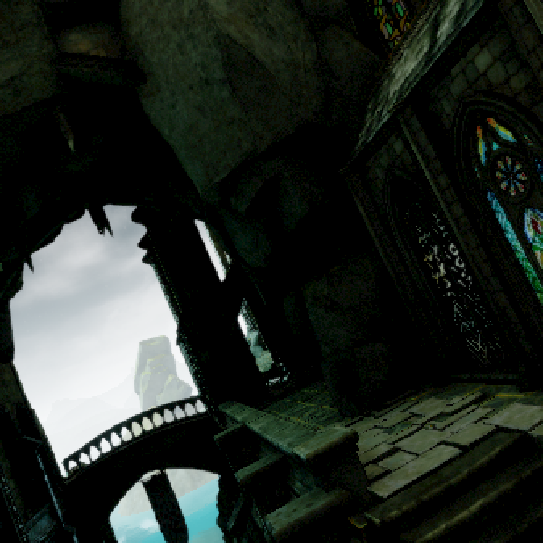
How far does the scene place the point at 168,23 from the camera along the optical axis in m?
12.5

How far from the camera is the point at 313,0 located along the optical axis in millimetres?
13321

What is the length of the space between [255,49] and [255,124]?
1.72m

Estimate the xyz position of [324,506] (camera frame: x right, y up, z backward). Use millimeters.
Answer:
(797, -3431, -7589)

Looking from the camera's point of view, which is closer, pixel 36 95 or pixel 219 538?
pixel 36 95

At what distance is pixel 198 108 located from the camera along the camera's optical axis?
13.0 m

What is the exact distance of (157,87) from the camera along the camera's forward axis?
530 inches

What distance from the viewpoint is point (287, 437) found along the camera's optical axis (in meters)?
10.9

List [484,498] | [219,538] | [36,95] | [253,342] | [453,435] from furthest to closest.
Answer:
1. [219,538]
2. [253,342]
3. [36,95]
4. [453,435]
5. [484,498]

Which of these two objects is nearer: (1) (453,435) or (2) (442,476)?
(2) (442,476)

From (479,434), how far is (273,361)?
28965 mm

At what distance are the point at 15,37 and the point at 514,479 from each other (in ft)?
46.5

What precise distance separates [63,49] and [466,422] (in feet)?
42.3

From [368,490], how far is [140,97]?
1116cm

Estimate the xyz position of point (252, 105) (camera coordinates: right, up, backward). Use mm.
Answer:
(-437, 4016, -12389)

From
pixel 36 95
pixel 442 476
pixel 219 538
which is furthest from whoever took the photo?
pixel 219 538

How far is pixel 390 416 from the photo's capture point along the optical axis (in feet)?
38.2

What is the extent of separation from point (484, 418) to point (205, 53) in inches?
386

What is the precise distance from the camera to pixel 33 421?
28.5 metres

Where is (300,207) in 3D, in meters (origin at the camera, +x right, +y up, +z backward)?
(0.76, 1.62, -12.87)

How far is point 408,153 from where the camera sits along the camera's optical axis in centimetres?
1031

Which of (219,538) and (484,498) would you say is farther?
(219,538)

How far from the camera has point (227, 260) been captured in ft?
135
